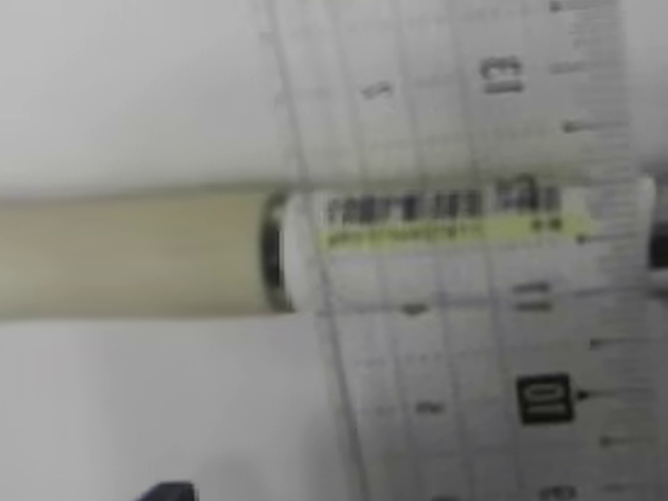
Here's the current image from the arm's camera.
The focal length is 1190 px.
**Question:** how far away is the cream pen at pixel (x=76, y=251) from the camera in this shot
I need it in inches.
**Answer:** Around 4.5 in.

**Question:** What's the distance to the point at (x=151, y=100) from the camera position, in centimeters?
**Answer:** 11.6 cm.

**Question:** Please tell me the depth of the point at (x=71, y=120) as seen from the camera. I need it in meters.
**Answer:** Around 0.118 m.

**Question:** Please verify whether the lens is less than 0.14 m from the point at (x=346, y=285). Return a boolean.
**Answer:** true

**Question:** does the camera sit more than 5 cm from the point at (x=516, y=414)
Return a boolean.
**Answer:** true

